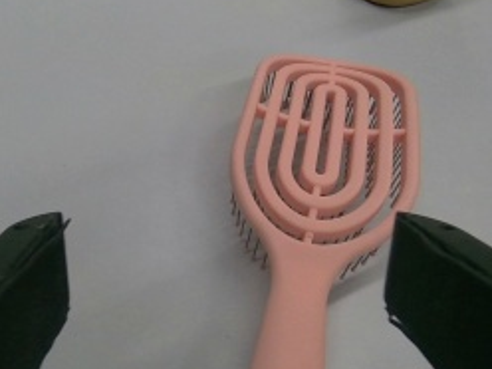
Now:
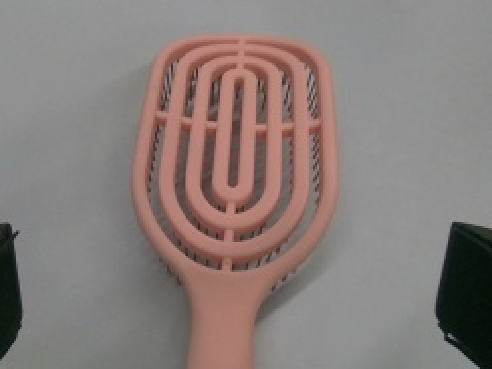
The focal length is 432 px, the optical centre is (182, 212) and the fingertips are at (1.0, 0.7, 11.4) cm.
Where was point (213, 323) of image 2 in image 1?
[292, 284]
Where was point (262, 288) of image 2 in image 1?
[339, 263]
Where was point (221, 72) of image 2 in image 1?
[314, 84]
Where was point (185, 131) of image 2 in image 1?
[280, 126]
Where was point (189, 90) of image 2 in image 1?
[286, 94]
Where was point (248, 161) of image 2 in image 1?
[335, 156]
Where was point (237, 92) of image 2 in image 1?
[327, 103]
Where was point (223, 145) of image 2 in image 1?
[313, 141]
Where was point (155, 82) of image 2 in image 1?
[258, 83]
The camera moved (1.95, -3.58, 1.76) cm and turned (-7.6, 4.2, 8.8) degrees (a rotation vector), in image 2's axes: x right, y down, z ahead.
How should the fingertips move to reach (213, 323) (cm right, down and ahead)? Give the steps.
Same point in image 1: (292, 284)
Lens distortion: small
Without the rotation = (292, 284) rotated by (7.6, -4.2, -8.8) degrees = (263, 211)
Disparity in y = 211 − 323 = -112 px
Pixels from centre = 211 − 212 = -1 px
Depth = (focal length × move down − pixels from centre × move ahead) ÷ disparity = (432 × (-3.58) − (-1) × 1.76) ÷ (-112) = (-1546.56 − (-1.76)) ÷ (-112) = -1544.8 ÷ (-112) = 13.8 cm
Right of the camera = (x − centre x) × depth ÷ focal length = (213 − 182) × 13.8 ÷ 432 = 1.0 cm
Down from the camera = (y − centre y) × depth ÷ focal length = (323 − 212) × 13.8 ÷ 432 = 3.5 cm
Offset = (right, down, depth) − fingertips = (1.0, 3.5, 13.8) − (1.0, 0.7, 11.4) = (0.0, 2.8, 2.4) cm
Is that point where the fingertips would close? no
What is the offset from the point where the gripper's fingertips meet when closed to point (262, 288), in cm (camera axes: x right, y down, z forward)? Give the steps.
Same point in image 1: (339, 263)
Lens distortion: small
Without the rotation = (339, 263) rotated by (7.6, -4.2, -8.8) degrees = (305, 184)
Disparity in y = 184 − 288 = -104 px
Pixels from centre = 184 − 212 = -28 px
Depth = (focal length × move down − pixels from centre × move ahead) ÷ disparity = (432 × (-3.58) − (-28) × 1.76) ÷ (-104) = (-1546.56 − (-49.28)) ÷ (-104) = -1497.28 ÷ (-104) = 14.4 cm
Right of the camera = (x − centre x) × depth ÷ focal length = (262 − 182) × 14.4 ÷ 432 = 2.7 cm
Down from the camera = (y − centre y) × depth ÷ focal length = (288 − 212) × 14.4 ÷ 432 = 2.5 cm
Offset = (right, down, depth) − fingertips = (2.7, 2.5, 14.4) − (1.0, 0.7, 11.4) = (1.7, 1.8, 3.0) cm
Is that point where the fingertips would close? no
